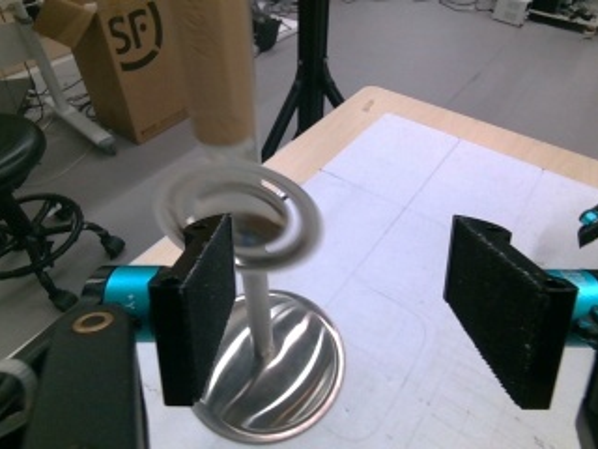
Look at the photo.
(1) The point at (x=327, y=73) or the point at (x=382, y=23), which one's closer? Tell me briefly.
Solution: The closer one is the point at (x=327, y=73).
(2) Tell which is farther away: the point at (x=522, y=53) or the point at (x=156, y=23). Tell me briefly.
Solution: Looks like the point at (x=522, y=53).
(3) The point at (x=23, y=318) and the point at (x=354, y=298): which one is nearer to the camera? Tell me briefly.
Solution: The point at (x=354, y=298) is nearer.
